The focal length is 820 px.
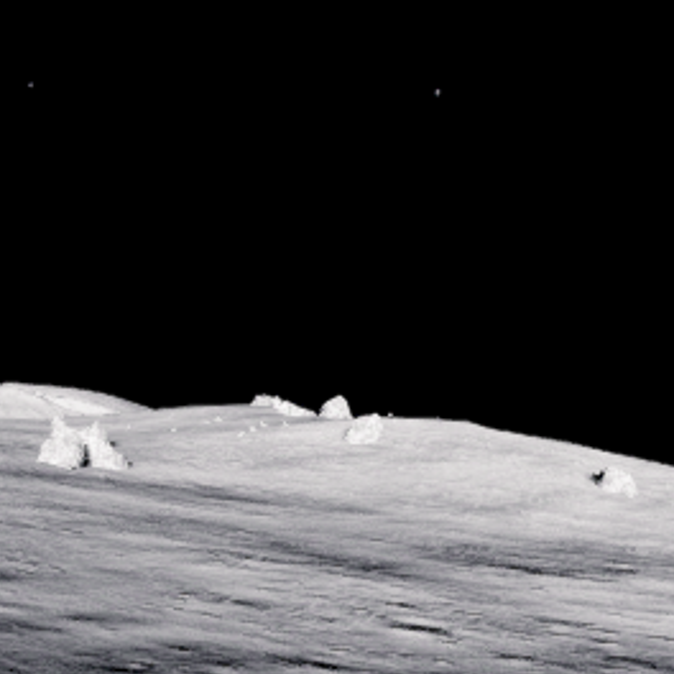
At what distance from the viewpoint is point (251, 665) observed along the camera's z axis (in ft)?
50.7

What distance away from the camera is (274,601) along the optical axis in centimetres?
2227

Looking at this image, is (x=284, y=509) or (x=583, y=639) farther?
(x=284, y=509)

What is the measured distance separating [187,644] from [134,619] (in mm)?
2261

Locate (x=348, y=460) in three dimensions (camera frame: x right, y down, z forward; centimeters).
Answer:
(154, 1135, 7162)

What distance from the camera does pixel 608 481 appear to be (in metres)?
68.4

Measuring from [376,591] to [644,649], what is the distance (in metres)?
8.36

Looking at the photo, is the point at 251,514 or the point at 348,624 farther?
the point at 251,514

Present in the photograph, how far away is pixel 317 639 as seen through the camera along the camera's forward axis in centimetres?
1831

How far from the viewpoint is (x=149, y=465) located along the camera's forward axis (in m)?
63.8

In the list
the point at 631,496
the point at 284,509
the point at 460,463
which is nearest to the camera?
the point at 284,509

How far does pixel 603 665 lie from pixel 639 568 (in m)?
24.3

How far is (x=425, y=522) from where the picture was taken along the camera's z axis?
5108 cm

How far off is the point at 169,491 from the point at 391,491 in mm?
17816

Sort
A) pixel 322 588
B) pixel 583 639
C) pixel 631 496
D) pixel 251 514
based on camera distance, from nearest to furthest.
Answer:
pixel 583 639
pixel 322 588
pixel 251 514
pixel 631 496

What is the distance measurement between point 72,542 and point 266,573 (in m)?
6.57

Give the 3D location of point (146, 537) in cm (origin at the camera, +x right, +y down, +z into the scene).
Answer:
(-673, 765, 3141)

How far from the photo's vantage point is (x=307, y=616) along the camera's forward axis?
20.8m

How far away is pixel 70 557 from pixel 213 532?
1055 cm

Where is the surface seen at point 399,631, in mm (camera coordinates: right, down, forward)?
(1692, 7492, 20193)

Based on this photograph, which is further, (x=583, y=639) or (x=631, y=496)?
(x=631, y=496)

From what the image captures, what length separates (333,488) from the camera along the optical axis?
61204 mm

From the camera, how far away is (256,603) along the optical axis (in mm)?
21654
